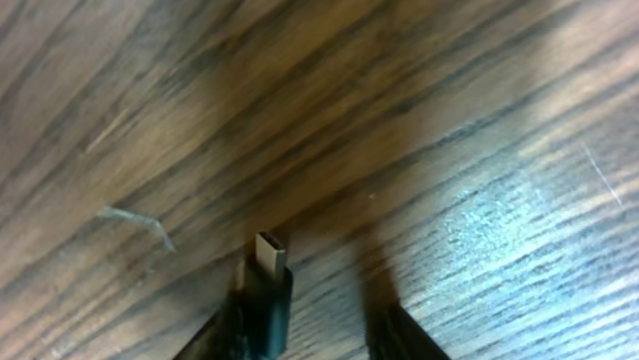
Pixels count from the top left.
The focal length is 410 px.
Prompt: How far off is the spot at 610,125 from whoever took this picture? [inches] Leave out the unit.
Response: 3.0

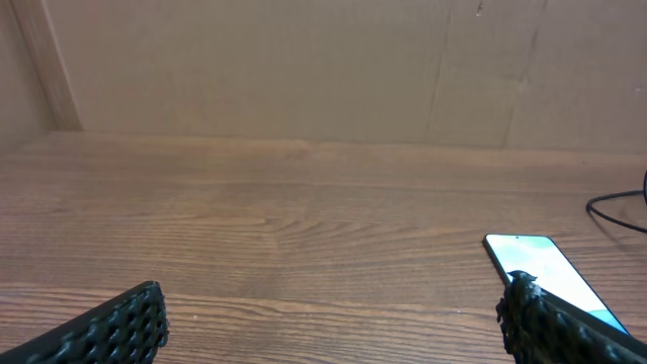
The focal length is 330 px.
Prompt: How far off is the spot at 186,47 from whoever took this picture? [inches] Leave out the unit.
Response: 21.5

